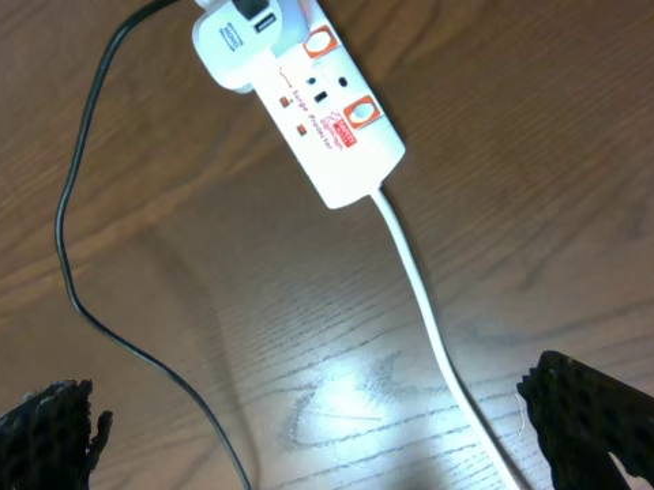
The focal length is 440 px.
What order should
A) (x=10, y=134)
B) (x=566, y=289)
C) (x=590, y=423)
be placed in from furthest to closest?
1. (x=10, y=134)
2. (x=566, y=289)
3. (x=590, y=423)

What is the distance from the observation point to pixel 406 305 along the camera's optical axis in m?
0.33

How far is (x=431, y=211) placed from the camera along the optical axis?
0.32 m

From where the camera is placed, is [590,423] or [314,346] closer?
[590,423]

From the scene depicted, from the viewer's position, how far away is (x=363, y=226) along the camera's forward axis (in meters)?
0.33

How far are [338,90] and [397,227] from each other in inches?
4.00

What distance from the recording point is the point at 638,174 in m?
0.30

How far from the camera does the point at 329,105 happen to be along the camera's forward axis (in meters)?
0.29

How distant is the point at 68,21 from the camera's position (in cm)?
32.5

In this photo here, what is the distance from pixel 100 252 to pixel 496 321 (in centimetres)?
31.6

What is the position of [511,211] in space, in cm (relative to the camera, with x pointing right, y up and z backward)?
(12.6, 2.3, -31.4)

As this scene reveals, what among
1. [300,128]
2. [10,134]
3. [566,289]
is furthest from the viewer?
[10,134]

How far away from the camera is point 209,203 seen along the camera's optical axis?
33.7 centimetres

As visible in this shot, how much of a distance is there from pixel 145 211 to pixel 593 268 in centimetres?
33.1

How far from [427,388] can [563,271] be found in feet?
0.42

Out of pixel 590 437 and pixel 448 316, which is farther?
pixel 448 316

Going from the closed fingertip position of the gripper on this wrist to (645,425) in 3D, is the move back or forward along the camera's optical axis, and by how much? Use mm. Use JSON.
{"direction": "back", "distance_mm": 24}

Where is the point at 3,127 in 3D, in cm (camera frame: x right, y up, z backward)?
(-27.0, 9.9, -34.6)

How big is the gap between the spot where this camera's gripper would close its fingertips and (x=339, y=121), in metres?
0.23

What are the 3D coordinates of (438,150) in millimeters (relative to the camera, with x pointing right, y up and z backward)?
(76, 66, -313)

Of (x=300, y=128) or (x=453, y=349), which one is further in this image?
(x=453, y=349)

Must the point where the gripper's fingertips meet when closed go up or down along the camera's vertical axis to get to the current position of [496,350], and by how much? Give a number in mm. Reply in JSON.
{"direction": "down", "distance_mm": 42}

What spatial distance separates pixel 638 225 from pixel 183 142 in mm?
323

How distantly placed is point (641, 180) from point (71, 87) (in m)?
0.42

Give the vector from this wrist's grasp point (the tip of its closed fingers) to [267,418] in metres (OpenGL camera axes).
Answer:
(-0.042, -0.109, -0.268)

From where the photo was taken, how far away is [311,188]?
32.6 centimetres

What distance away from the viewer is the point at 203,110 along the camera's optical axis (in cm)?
32.5
